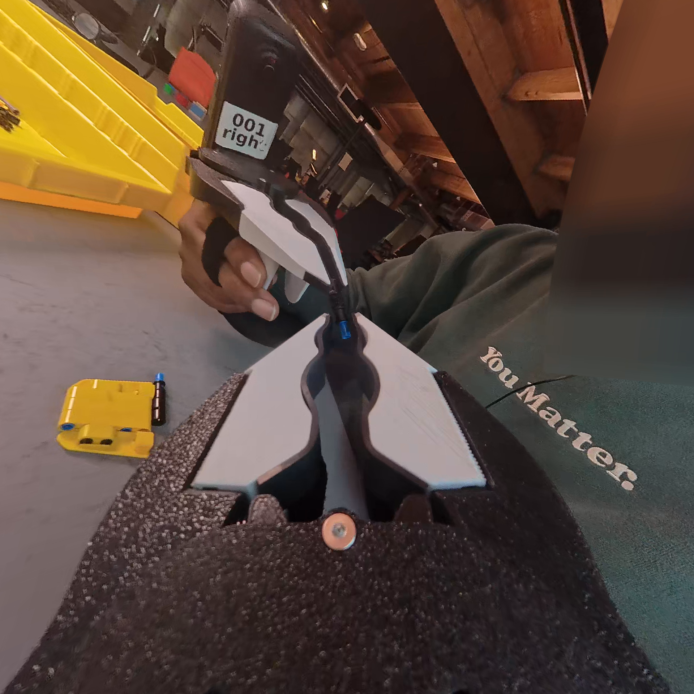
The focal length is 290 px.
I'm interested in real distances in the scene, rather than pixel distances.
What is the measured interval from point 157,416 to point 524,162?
5203 millimetres

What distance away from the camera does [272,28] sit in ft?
0.56

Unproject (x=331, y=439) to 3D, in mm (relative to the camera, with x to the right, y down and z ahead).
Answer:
(-16, 93, 291)

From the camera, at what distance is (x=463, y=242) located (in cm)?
35.4

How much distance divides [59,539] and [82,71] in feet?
1.50

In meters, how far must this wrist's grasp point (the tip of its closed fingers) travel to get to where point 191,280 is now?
0.15

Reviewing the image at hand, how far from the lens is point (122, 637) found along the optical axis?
4.0cm

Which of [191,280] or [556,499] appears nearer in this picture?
[556,499]

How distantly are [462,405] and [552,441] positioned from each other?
0.553ft

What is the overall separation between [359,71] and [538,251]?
6458 millimetres

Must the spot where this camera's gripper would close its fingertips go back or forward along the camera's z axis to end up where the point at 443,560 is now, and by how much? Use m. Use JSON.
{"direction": "back", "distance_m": 0.104}

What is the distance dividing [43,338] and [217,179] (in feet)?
0.45

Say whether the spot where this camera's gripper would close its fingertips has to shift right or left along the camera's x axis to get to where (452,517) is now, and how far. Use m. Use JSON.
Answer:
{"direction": "right", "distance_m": 0.021}

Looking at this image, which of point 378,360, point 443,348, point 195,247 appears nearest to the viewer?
point 378,360

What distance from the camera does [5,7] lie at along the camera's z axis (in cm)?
30.3

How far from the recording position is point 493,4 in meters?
2.98

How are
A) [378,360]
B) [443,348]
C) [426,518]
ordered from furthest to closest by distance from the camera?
[443,348], [378,360], [426,518]

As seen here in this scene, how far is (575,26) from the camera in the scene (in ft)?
7.11

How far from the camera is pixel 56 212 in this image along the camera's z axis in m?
0.26

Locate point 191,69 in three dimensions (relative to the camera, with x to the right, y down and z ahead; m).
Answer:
(-1.184, -2.103, 2.211)

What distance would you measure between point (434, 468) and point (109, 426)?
169mm

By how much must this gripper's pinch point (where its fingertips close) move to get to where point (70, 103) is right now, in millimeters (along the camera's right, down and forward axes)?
(-303, -252, 167)

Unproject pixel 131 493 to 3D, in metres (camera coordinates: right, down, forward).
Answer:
(-0.046, 0.031, 0.062)

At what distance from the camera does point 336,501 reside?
0.770ft

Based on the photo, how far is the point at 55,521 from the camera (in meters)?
0.12

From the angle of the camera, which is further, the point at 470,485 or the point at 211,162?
the point at 211,162

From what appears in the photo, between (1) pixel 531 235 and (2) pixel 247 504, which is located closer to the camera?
(2) pixel 247 504
